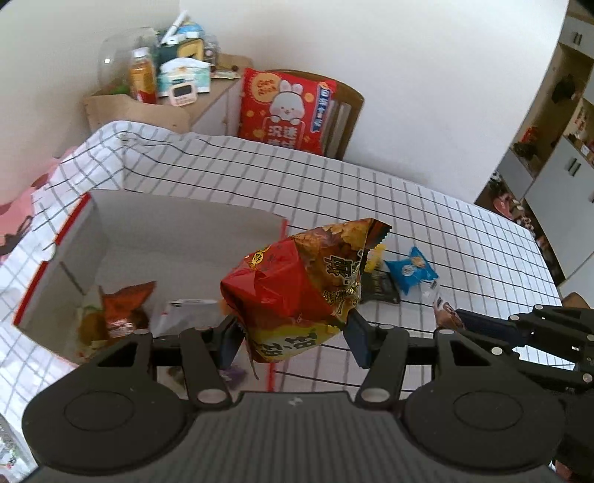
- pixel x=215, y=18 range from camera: 30.9 inches
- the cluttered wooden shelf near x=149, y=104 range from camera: 20.9 inches
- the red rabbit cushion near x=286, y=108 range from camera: 36.9 inches
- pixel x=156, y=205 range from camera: 12.4 inches
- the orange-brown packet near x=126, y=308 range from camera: 10.1 inches
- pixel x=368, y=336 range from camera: 4.1 inches
